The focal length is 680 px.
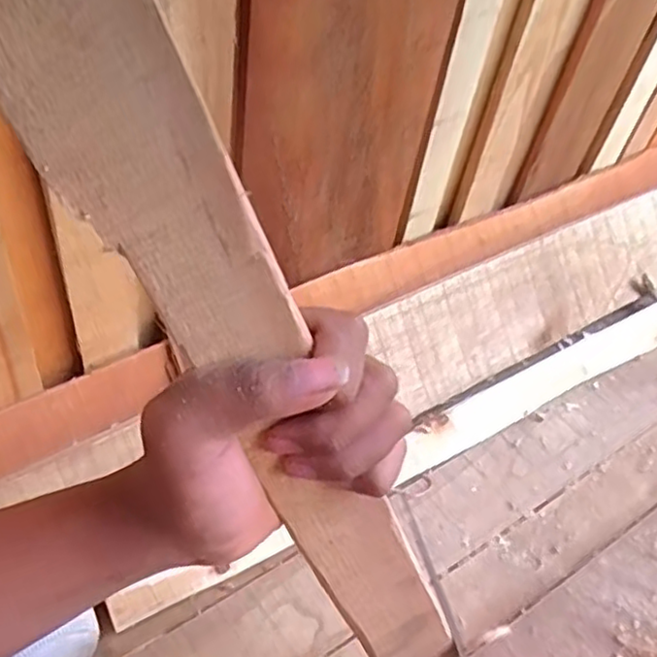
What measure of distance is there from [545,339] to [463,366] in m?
0.122

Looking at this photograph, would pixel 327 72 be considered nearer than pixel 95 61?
No

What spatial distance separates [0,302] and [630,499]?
2.029 ft

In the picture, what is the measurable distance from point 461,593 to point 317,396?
443mm

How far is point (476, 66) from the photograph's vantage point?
678 millimetres

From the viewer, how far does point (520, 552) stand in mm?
642

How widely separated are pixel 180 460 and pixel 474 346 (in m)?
0.582

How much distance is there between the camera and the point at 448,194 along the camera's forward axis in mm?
785

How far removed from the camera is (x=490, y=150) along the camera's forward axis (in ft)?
2.579

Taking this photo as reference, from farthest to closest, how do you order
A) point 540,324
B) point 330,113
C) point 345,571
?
point 540,324, point 330,113, point 345,571

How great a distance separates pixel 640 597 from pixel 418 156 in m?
0.458

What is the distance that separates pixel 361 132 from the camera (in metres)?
0.630

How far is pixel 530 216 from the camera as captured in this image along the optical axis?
0.894 m

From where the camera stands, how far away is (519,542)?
0.652 metres

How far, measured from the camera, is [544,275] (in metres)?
0.828

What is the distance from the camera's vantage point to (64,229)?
18.56 inches

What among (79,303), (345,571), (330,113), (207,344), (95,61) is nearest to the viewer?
(95,61)

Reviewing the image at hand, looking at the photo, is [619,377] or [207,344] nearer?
[207,344]

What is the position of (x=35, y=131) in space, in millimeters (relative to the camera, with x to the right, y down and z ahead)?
(-79, -53, 183)

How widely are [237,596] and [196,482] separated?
15.17 inches

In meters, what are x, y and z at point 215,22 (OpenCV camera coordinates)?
(-0.077, -0.202, 0.473)

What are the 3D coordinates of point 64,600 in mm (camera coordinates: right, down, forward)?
(-108, 112, 260)

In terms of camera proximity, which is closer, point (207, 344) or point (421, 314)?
point (207, 344)
